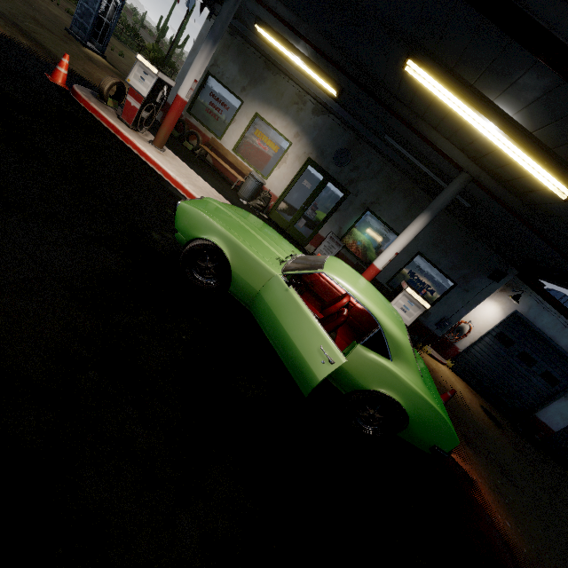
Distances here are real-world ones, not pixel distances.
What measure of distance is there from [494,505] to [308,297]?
4.87 m

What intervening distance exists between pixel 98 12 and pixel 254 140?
9.44 metres

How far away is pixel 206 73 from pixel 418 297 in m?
10.5

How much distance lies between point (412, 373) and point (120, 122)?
27.3 feet

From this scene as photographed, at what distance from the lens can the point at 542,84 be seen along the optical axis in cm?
292

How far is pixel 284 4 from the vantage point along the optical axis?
18.9ft

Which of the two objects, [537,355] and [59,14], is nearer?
[537,355]

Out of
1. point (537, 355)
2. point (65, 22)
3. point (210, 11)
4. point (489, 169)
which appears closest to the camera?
point (489, 169)

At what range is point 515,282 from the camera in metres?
10.0

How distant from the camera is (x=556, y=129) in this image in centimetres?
330

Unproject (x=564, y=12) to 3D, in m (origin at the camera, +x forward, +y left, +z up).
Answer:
(2.14, -2.12, 2.04)

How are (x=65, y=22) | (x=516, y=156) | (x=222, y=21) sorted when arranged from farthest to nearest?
(x=65, y=22), (x=222, y=21), (x=516, y=156)

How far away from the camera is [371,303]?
3.78 metres

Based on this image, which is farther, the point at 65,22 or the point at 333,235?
the point at 65,22

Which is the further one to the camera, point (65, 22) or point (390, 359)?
point (65, 22)

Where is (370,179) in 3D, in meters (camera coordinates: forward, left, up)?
(9.64, -2.94, 3.54)

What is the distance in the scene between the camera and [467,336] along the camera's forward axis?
10.9 m

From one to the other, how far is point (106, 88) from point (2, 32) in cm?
304

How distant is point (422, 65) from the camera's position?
153 inches

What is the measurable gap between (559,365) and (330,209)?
10.2 m

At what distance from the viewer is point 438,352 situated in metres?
11.3

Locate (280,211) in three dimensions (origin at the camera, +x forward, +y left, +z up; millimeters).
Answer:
(10773, 152, 2744)

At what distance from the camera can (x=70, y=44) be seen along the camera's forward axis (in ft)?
36.3
